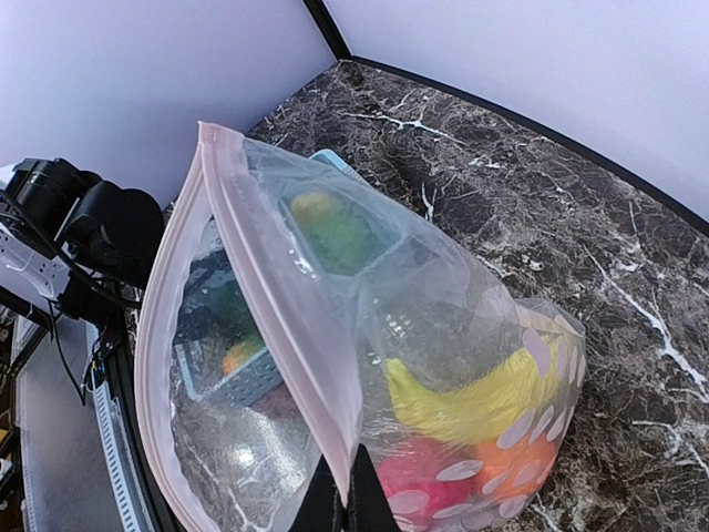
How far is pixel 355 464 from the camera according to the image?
0.258ft

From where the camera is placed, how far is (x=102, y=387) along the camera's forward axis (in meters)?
0.574

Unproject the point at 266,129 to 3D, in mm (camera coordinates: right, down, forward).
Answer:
(-165, -291, 757)

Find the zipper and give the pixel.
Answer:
(276, 321)

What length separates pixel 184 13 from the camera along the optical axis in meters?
0.603

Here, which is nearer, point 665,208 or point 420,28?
point 665,208

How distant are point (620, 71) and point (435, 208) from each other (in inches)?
11.25

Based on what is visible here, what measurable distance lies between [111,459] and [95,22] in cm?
78.8

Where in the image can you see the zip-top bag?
(443,310)

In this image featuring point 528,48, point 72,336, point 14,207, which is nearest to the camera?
point 14,207

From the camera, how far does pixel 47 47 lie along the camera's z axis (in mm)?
487

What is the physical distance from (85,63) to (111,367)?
1.935 feet

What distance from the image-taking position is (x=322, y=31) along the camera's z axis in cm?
76.8

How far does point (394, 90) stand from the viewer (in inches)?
25.09

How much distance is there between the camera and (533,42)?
37.7 centimetres

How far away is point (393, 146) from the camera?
1.834 ft

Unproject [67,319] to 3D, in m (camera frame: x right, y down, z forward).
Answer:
(-0.686, 0.131, 0.761)

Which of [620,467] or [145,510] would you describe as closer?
[620,467]

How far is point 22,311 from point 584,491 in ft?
3.686
